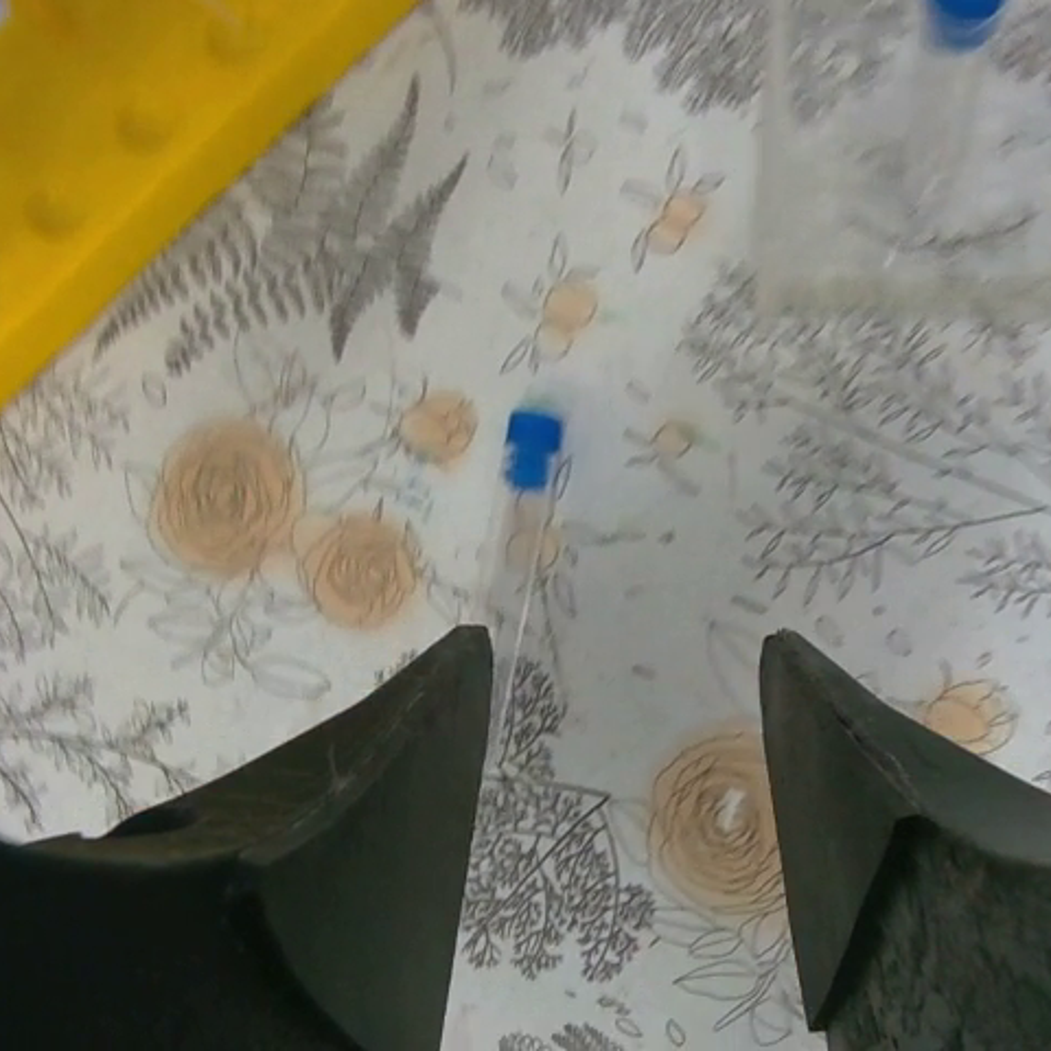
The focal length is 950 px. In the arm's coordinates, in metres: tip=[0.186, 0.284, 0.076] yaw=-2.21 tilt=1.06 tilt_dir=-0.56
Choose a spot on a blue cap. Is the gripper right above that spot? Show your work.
Blue cap: pixel (533, 436)
Spot straight below the gripper: (668, 671)
Offset right in the picture ≈ -0.030 m
Offset up in the picture ≈ 0.054 m
Picture right, in the arm's axes = (cos(yaw), sin(yaw)) = (cos(-2.21), sin(-2.21)) = (-0.597, -0.803)
Picture up, in the arm's axes = (-sin(yaw), cos(yaw)) = (0.803, -0.597)
Move = offset right · picture right + offset up · picture up = -0.030 · (-0.597, -0.803) + 0.054 · (0.803, -0.597) = (0.061, -0.008) m
New position = tip + move = (0.186, 0.284) + (0.061, -0.008) = (0.247, 0.276) m
Distance to move = √(0.061² + (-0.008)²) = 0.062 m
Lined up (within 0.02 m)? 0.062 ≥ 0.02, so no
